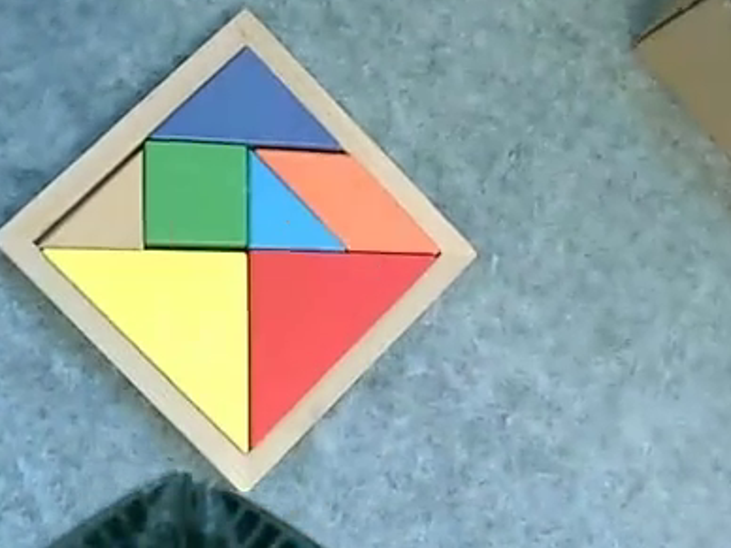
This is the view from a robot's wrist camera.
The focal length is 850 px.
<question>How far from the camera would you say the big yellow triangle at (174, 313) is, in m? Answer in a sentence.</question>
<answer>Seen from the camera, the big yellow triangle at (174, 313) lies at a depth of 0.287 m.</answer>
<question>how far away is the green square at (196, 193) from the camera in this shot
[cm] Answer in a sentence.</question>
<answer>The range from the camera to the green square at (196, 193) is 29.1 cm.</answer>
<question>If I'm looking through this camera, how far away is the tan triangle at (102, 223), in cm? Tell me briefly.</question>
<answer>The depth of the tan triangle at (102, 223) is 29.0 cm.</answer>
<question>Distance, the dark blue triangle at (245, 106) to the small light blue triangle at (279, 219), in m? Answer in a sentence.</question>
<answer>As the crow flies, the dark blue triangle at (245, 106) to the small light blue triangle at (279, 219) is 0.041 m.</answer>
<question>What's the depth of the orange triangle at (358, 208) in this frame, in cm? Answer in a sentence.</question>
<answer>The orange triangle at (358, 208) is at a depth of 30.1 cm.</answer>
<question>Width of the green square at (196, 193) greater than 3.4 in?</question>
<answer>no</answer>
